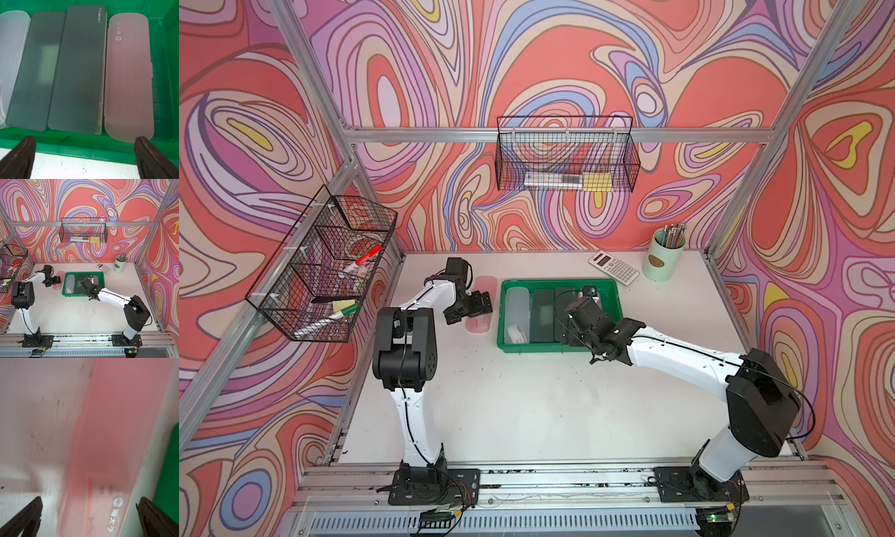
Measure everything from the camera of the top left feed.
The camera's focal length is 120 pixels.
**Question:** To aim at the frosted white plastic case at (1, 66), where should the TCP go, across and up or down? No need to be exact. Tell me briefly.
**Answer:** Go 166 millimeters to the left and 5 millimeters up.

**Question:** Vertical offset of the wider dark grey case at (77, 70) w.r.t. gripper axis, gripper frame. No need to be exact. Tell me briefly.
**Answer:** I'd say 10 millimeters up.

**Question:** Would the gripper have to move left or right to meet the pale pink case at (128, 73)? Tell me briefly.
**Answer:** The answer is right.

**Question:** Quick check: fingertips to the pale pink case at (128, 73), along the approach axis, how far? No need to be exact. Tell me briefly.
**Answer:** Approx. 125 millimeters.

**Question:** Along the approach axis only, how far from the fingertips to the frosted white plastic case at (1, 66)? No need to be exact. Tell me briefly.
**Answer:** About 142 millimeters along the axis.

